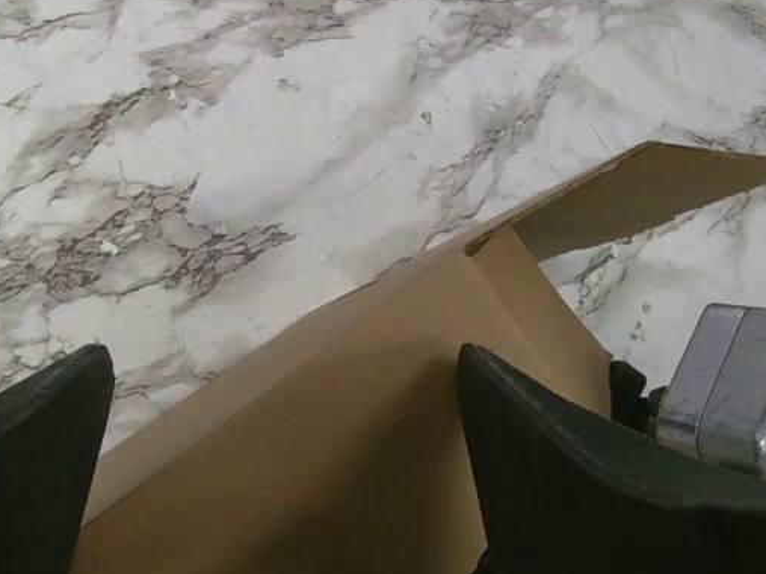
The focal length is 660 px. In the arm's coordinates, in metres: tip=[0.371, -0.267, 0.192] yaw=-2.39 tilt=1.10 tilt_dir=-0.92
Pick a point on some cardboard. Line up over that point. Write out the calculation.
Cardboard: pixel (283, 517)
Spot straight below the gripper: (281, 359)
Error right in the picture: about 0.000 m
Error up in the picture: about -0.035 m
Picture right, in the arm's axes = (cos(yaw), sin(yaw)) = (cos(-2.39), sin(-2.39)) = (-0.731, -0.683)
Picture up, in the arm's axes = (-sin(yaw), cos(yaw)) = (0.683, -0.731)
Move = error right * picture right + error up * picture up = 0.000 * (-0.731, -0.683) + (-0.035) * (0.683, -0.731) = (-0.024, 0.026) m
Target = tip + move = (0.371, -0.267) + (-0.024, 0.026) = (0.347, -0.241) m
Distance to move = sqrt((-0.024)^2 + 0.026^2) = 0.035 m
Already lined up (within 0.02 m)? 0.035 >= 0.02, so no
